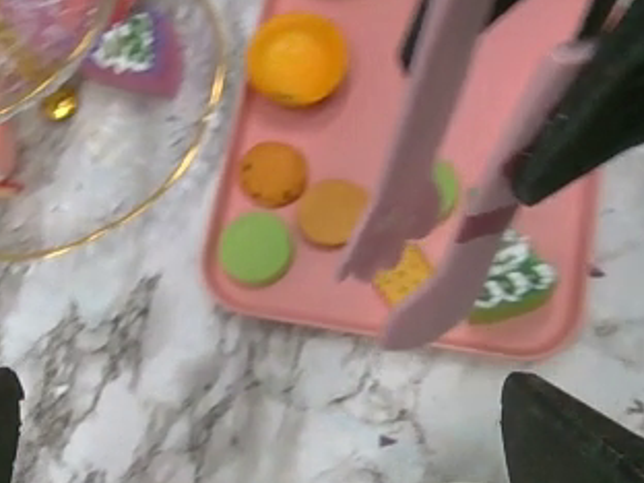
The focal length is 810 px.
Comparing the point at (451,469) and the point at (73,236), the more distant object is the point at (73,236).
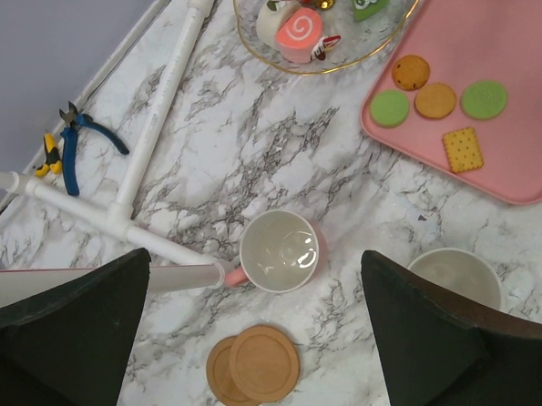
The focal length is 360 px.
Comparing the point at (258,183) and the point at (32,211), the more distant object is the point at (32,211).
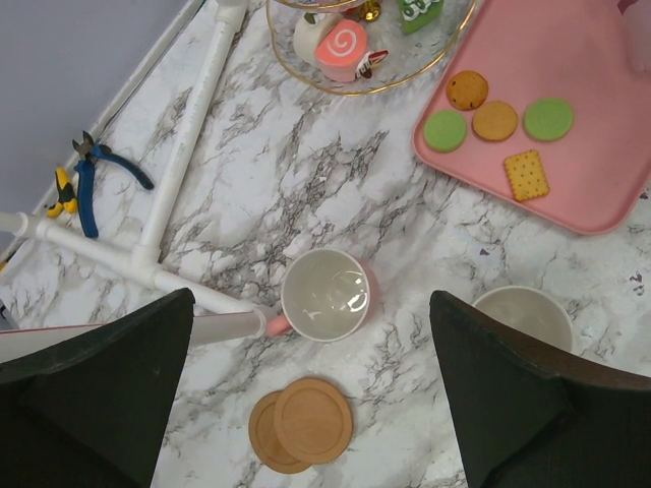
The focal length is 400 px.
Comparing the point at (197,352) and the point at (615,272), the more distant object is the point at (197,352).
